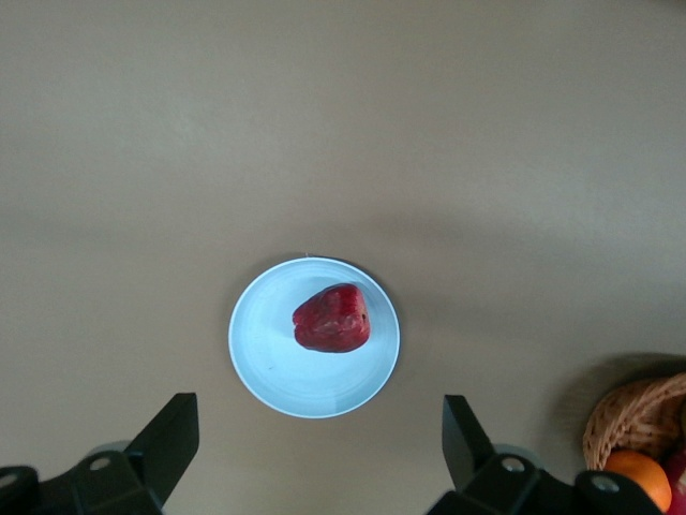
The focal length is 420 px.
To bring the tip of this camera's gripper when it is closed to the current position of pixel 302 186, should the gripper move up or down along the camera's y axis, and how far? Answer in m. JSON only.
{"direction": "up", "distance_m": 0.149}

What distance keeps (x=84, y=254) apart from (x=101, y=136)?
0.137 m

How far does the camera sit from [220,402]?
0.522 metres

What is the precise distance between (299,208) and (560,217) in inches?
12.13

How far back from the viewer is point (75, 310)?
0.492 metres

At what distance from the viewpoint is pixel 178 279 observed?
489 mm

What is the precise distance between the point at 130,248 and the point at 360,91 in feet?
1.044

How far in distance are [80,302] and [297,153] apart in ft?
1.023

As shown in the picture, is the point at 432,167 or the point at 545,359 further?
the point at 545,359

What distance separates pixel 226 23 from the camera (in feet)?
1.435

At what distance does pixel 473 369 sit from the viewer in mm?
526

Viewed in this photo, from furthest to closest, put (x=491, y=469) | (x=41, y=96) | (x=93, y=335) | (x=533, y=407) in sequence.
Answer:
(x=533, y=407) → (x=93, y=335) → (x=41, y=96) → (x=491, y=469)

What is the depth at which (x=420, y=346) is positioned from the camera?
517 millimetres

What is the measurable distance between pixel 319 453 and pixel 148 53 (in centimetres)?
51.5

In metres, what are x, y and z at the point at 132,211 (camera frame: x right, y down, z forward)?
(-0.245, -0.057, 0.472)

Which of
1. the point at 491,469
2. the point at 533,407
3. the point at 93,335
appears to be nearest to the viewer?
the point at 491,469

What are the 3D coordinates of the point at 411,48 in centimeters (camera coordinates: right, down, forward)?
(7.0, -23.2, 44.9)

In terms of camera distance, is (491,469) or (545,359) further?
(545,359)

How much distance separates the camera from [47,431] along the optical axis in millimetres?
522

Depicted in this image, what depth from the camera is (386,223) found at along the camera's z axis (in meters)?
0.486

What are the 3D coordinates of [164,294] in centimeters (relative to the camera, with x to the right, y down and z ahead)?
(-21.6, 3.8, 49.3)

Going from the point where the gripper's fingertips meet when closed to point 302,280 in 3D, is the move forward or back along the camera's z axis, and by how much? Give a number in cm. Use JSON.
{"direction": "forward", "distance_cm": 32.6}

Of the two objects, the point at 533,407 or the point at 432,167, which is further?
the point at 533,407

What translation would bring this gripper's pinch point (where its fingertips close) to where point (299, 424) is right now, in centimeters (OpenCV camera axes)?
(-5.0, 14.6, 36.8)

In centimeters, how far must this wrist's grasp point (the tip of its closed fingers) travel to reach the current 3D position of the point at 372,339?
34.4

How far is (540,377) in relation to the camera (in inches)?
20.90

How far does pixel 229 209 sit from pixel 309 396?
0.244 m
